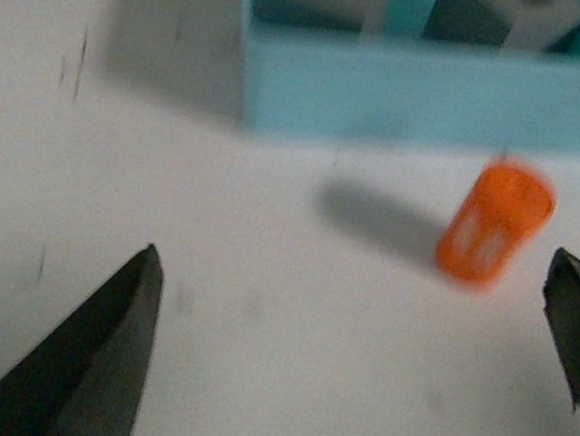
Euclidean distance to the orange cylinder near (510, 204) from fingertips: 0.25 m
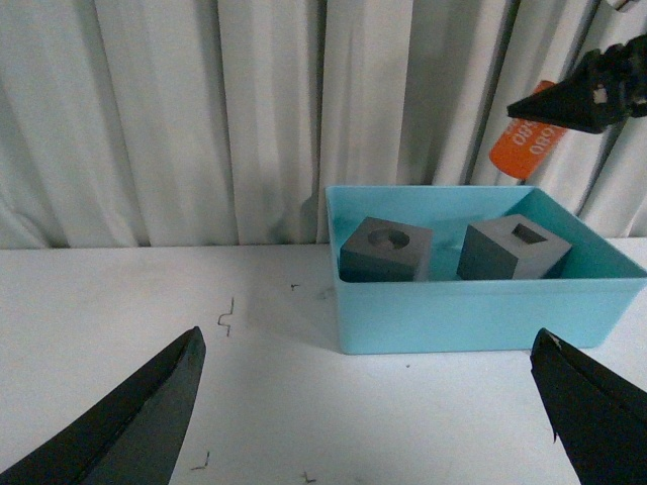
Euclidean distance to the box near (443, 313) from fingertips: 0.32 m
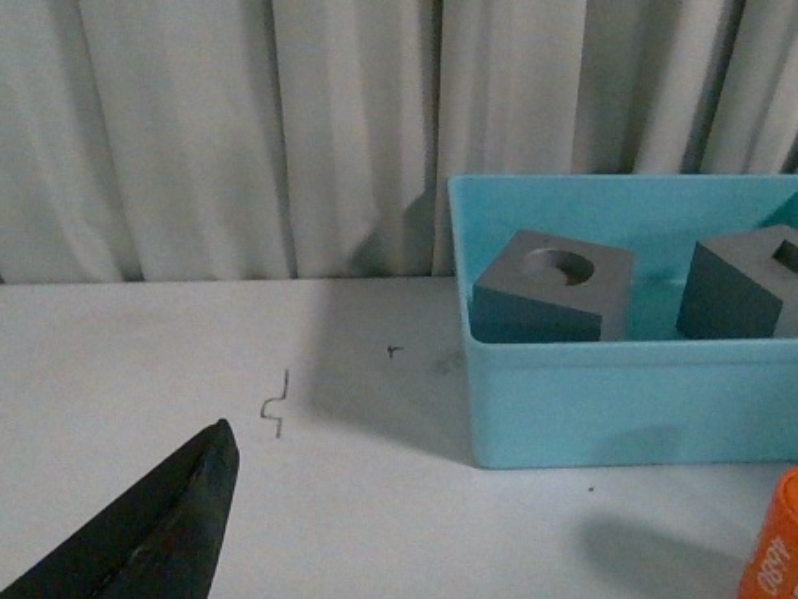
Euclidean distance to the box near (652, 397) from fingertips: 0.32 m
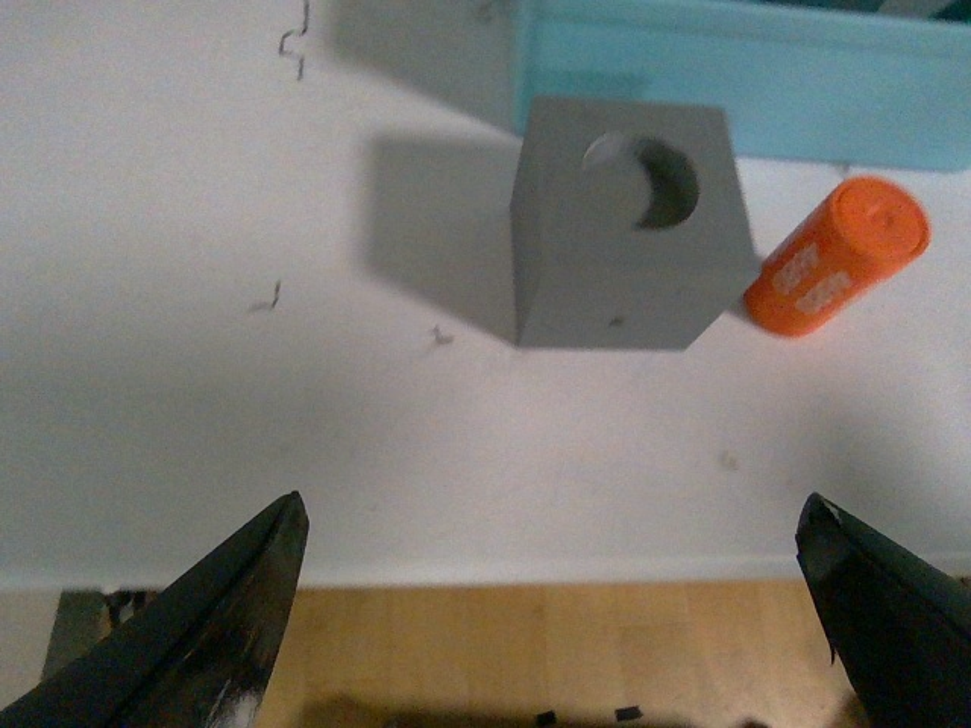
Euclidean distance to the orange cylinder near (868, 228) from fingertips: 0.24 m
